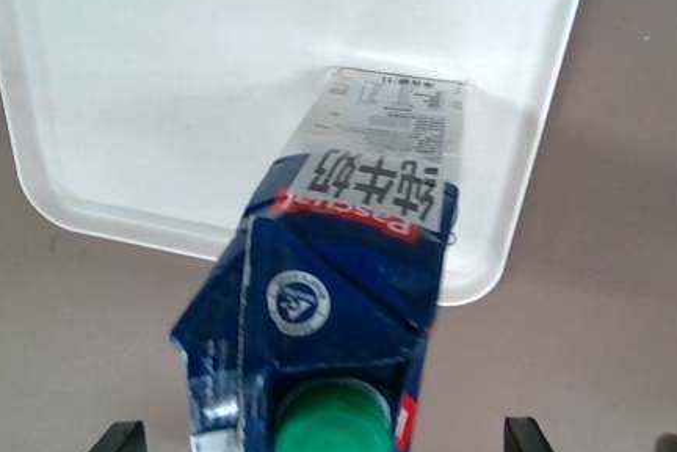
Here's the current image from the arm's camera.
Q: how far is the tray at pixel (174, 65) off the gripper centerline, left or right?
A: left: 94 mm
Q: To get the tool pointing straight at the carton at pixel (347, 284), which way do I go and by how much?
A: right: 6 mm; up: 38 mm
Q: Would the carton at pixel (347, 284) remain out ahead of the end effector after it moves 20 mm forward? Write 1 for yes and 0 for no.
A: 0
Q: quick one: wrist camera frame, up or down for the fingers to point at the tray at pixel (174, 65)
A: up
